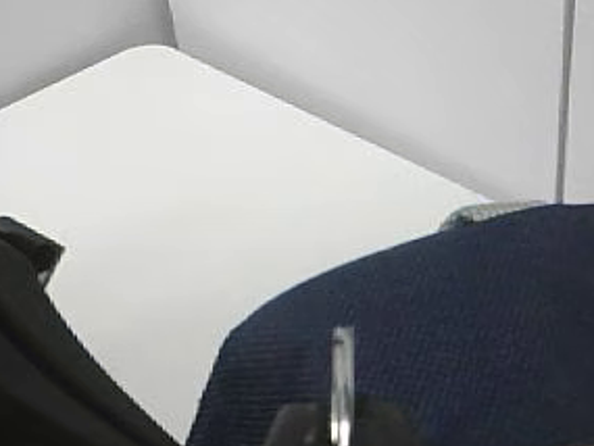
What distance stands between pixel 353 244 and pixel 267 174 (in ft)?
0.328

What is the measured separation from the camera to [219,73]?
2.591 ft

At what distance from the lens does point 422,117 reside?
25.38 inches

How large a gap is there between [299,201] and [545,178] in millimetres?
154

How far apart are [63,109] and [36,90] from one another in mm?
48

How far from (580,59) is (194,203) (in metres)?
0.262

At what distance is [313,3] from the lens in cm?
68.4

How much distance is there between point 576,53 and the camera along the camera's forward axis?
51.6 cm

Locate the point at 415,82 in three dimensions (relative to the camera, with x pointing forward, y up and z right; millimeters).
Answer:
(633, 87, 74)

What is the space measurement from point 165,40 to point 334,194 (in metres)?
0.301

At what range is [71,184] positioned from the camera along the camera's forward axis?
0.697 meters

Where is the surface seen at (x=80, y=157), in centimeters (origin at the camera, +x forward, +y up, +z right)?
(72.1, 4.5, -15.0)

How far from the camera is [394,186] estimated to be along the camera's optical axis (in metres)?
0.639

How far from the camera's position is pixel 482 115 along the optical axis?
1.958 ft

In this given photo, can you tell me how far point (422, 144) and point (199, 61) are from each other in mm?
230

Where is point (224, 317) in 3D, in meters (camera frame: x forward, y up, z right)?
(0.564, -0.052, -0.040)

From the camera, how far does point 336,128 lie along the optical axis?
0.703 metres

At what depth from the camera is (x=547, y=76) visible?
0.540 m
